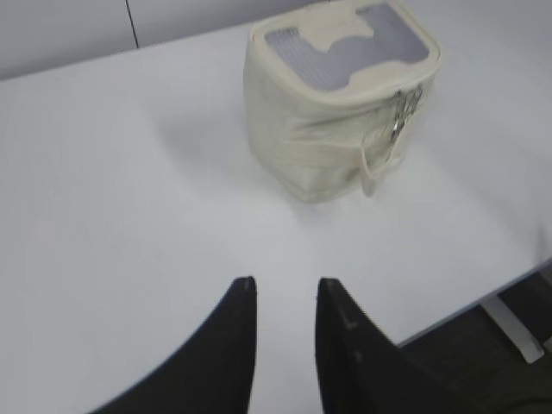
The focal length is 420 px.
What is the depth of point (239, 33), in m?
0.73
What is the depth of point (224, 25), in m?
0.77
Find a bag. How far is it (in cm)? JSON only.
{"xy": [336, 96], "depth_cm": 38.4}
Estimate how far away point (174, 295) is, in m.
0.40
